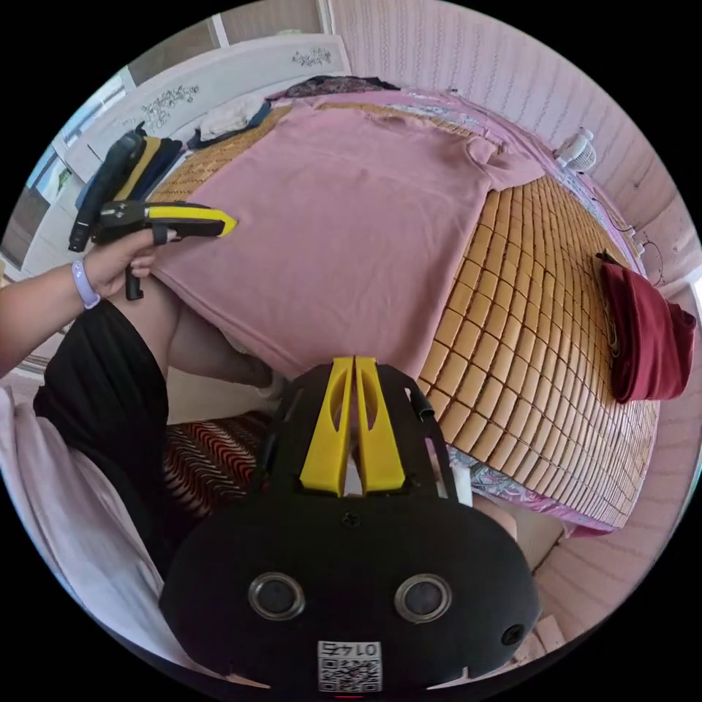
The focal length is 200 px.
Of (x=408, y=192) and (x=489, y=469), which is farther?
(x=408, y=192)

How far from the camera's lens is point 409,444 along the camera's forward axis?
2.72 inches

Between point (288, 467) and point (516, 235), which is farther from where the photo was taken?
point (516, 235)

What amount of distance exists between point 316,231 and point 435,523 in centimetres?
29.9

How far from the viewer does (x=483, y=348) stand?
20.0 centimetres

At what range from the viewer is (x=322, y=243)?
234mm

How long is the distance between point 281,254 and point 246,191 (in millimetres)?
210

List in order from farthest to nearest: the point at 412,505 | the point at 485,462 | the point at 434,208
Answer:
1. the point at 434,208
2. the point at 485,462
3. the point at 412,505

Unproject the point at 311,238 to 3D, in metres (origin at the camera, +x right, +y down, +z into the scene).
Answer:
(-0.053, -0.156, 0.238)

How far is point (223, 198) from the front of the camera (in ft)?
0.901

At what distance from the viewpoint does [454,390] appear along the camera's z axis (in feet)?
0.635

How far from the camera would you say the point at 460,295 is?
0.214m

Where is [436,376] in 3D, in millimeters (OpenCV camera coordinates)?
(85, 18, 197)

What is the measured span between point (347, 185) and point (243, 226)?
178 millimetres

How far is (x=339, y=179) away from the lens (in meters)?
0.269

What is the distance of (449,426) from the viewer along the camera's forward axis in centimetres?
18.8

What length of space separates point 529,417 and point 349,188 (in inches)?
16.10

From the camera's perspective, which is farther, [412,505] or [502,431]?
[502,431]

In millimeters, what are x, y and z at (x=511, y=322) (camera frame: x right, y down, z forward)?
(195, -43, 205)

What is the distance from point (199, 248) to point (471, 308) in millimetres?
401

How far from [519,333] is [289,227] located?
0.334 metres

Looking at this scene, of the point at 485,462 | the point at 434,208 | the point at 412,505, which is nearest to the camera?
the point at 412,505

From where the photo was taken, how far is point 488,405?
188 mm
